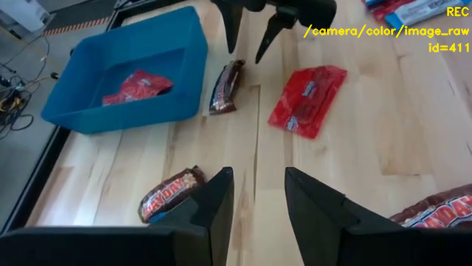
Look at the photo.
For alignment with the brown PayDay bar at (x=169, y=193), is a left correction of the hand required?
Yep
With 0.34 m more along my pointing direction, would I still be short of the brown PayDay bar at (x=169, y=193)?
Nope
